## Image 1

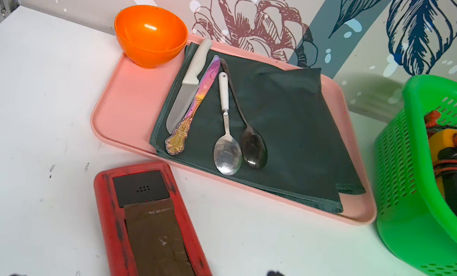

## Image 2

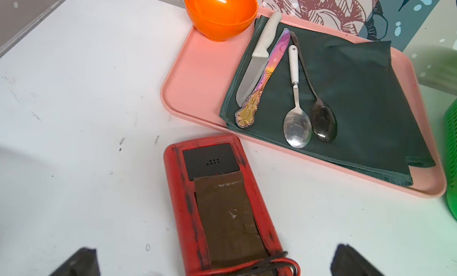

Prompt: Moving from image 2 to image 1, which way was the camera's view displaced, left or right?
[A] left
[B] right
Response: B

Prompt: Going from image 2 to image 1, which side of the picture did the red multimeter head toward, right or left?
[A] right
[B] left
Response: B

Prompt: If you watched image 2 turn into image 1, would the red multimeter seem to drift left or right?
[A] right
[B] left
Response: B

